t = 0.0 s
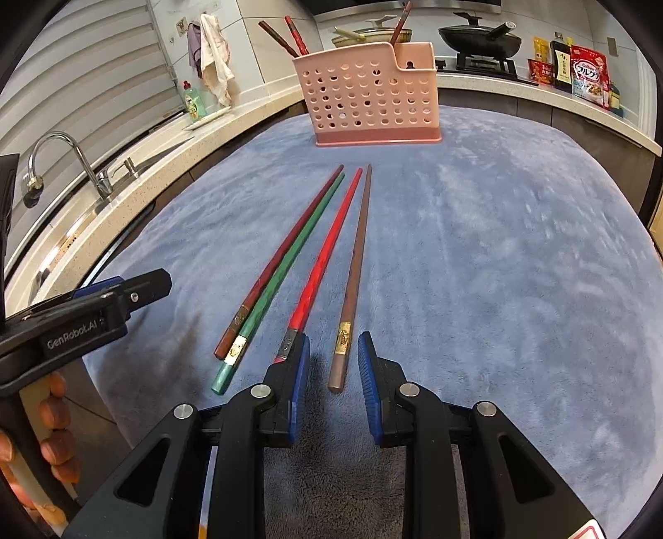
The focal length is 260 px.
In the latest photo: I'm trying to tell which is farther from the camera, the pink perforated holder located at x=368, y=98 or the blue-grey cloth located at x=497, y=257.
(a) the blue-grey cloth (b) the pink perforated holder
(b) the pink perforated holder
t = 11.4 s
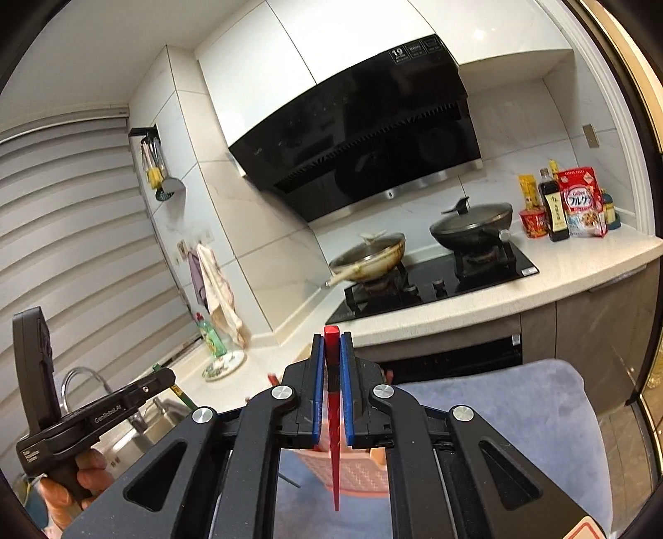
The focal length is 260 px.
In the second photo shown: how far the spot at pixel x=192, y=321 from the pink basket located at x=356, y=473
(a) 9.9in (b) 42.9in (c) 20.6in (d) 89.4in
(b) 42.9in
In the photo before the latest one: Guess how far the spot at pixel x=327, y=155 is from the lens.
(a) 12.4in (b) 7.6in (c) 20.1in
(a) 12.4in
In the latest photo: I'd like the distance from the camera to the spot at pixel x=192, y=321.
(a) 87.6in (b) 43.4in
(b) 43.4in
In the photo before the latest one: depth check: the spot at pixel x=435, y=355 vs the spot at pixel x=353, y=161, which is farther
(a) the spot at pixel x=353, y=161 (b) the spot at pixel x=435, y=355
(a) the spot at pixel x=353, y=161
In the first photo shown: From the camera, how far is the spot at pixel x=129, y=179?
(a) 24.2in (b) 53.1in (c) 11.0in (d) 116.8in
(a) 24.2in
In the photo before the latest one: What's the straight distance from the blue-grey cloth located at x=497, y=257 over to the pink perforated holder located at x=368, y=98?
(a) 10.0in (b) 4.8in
(a) 10.0in
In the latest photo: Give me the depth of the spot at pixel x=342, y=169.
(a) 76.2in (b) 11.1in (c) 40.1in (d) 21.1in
(c) 40.1in
